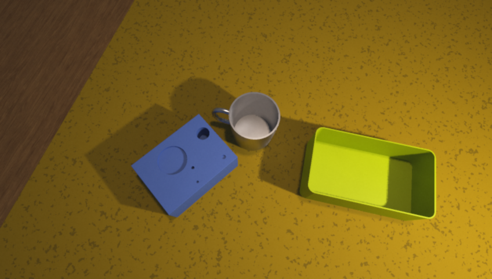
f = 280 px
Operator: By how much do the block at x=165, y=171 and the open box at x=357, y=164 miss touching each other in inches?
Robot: approximately 5 inches
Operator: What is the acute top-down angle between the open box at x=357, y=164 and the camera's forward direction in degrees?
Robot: approximately 81 deg
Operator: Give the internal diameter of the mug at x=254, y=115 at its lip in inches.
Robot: approximately 4 inches
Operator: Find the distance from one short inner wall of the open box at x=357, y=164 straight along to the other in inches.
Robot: approximately 9 inches
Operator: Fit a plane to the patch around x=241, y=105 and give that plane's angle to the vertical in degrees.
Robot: approximately 3 deg
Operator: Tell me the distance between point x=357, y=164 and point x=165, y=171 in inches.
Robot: approximately 15 inches
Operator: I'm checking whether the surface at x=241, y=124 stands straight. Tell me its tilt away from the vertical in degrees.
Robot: approximately 89 deg
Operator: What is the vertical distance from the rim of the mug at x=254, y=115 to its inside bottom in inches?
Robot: approximately 3 inches
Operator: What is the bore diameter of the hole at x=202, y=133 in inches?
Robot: approximately 1 inch
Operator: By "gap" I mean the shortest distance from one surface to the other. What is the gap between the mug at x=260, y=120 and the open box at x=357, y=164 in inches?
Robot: approximately 3 inches
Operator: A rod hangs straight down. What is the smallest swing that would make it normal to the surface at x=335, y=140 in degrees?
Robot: approximately 90 deg
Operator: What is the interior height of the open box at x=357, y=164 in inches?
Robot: approximately 3 inches
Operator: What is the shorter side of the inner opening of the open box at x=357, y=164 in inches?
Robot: approximately 5 inches
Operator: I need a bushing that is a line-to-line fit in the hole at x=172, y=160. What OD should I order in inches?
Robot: approximately 2 inches
